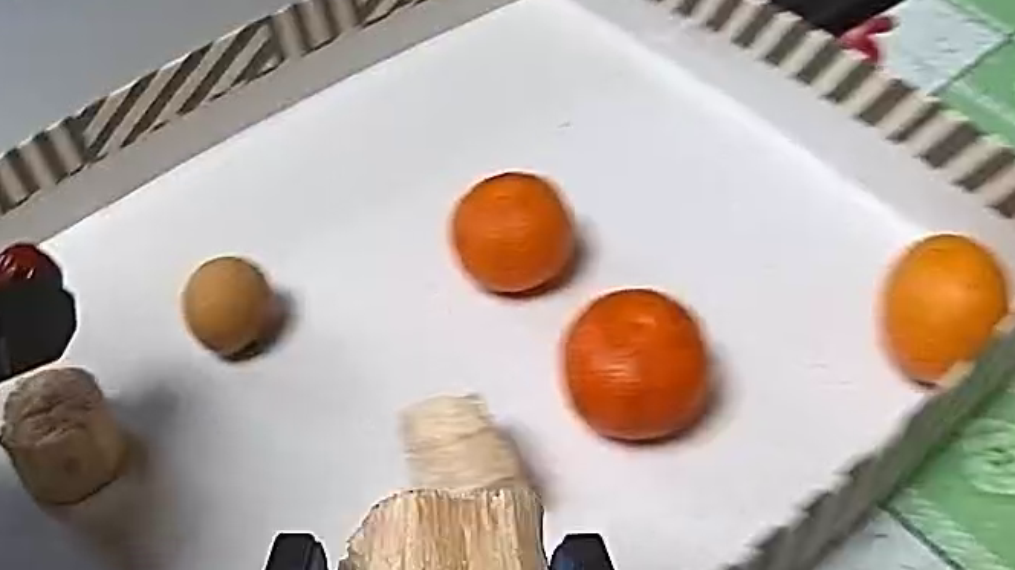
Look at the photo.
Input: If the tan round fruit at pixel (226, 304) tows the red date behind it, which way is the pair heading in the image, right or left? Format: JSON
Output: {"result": "right"}
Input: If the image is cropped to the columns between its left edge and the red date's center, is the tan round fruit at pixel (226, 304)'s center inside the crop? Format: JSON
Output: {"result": "no"}
